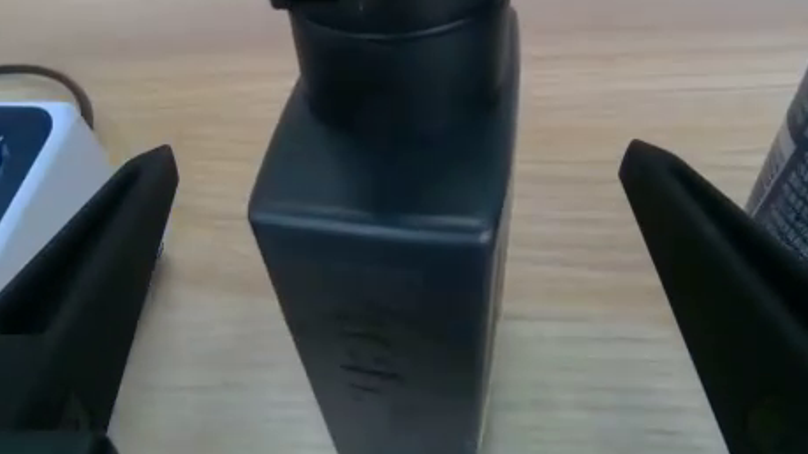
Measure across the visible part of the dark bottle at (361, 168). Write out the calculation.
Physical span ≈ 3.5 cm
Edges: (263, 165), (509, 174)
Apparent span = √((509 - 263)² + (174 - 165)²) = 246 px
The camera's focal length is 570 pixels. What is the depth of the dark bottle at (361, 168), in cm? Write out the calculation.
Depth = focal length × physical span / apparent span = 570 × 3.5 / 246 = 8.1 cm
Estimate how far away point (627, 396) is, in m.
0.164
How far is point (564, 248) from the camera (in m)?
0.205
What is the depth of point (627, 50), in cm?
29.0
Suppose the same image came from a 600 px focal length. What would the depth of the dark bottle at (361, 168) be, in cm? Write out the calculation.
Depth = focal length × physical span / apparent span = 600 × 3.5 / 246 = 8.5 cm
